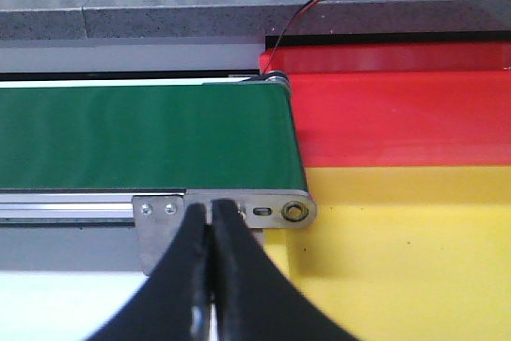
How far ahead of your fingertips is the red tray at pixel column 399, row 118, counting only the way the gripper faces?
A. 35.1 cm
B. 20.9 cm
A
how do i move the hand so it points straight at the yellow tray at pixel column 399, row 254, left/right and up/down
A. 12.9 cm to the left, 13.6 cm down
B. 12.9 cm to the right, 13.6 cm up
C. 12.9 cm to the left, 13.6 cm up
D. 12.9 cm to the right, 13.6 cm down
D
Compute the depth of the yellow tray at pixel column 399, row 254 in camera coordinates.
A. 124.4 cm
B. 32.4 cm
C. 63.5 cm
B
Please say if the red tray at pixel column 399, row 118 is on the left or right of the tool.
A. right
B. left
A
